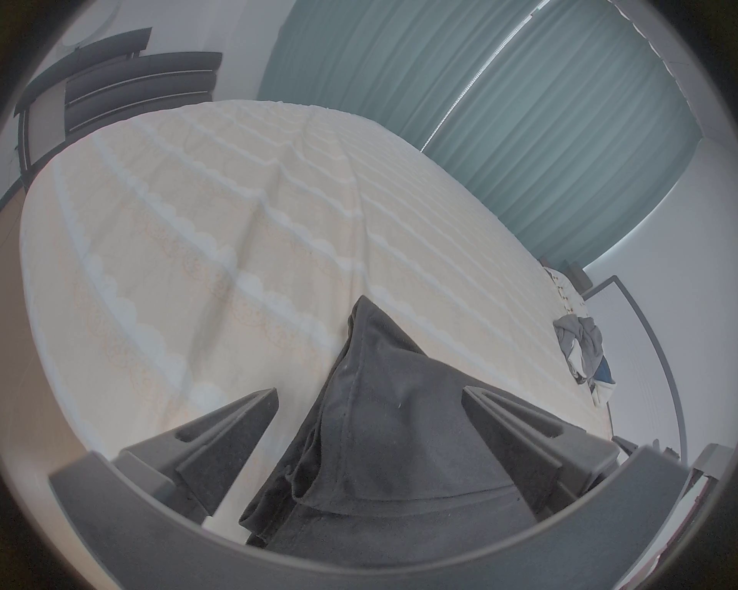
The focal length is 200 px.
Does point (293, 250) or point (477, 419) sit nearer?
point (477, 419)

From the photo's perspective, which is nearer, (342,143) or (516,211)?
(342,143)

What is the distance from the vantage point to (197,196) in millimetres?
144

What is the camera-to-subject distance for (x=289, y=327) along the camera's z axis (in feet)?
0.44

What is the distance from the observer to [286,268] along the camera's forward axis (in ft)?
0.51

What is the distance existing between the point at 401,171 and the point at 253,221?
0.46 m

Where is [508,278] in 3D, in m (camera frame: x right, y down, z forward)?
(0.363, -0.043, 0.448)

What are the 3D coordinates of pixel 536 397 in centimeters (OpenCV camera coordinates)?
(27.7, 16.7, 24.2)

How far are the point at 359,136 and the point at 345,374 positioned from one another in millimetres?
681

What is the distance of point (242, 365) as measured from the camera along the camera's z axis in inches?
4.14

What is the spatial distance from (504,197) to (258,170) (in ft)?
5.40

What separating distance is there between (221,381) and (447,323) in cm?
22.1

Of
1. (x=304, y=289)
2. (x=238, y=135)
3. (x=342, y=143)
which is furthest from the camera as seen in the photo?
(x=342, y=143)

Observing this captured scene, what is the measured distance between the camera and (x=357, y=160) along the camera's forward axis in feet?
1.22

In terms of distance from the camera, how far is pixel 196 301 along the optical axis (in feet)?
0.34

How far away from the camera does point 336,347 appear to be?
5.63 inches

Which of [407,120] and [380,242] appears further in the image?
[407,120]

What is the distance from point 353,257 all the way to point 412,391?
135 mm

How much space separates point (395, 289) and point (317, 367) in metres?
0.12

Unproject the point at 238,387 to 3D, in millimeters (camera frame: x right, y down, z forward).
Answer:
(-75, 54, 97)

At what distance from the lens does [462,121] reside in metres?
0.99

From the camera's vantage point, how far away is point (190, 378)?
0.277 feet

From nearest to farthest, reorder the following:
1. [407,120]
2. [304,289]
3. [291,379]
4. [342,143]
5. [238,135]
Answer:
[291,379], [304,289], [238,135], [342,143], [407,120]
